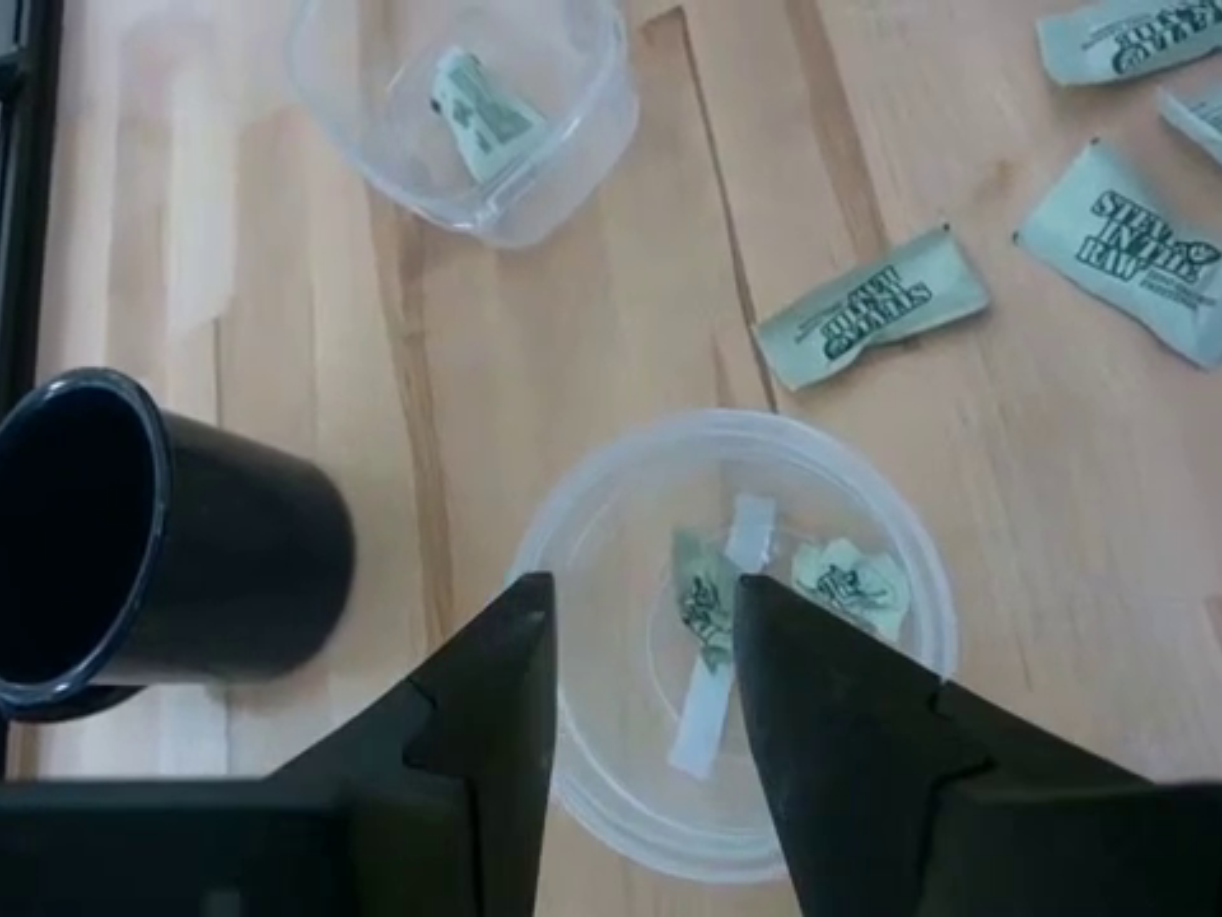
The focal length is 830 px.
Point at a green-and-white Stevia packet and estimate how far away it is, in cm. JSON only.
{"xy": [907, 294], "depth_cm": 23.5}
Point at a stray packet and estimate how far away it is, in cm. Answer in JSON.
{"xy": [1185, 281], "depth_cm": 20.4}
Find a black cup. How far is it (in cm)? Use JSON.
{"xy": [154, 543], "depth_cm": 22.3}
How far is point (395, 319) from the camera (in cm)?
32.2
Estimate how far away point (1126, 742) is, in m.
0.193
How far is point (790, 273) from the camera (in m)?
0.256
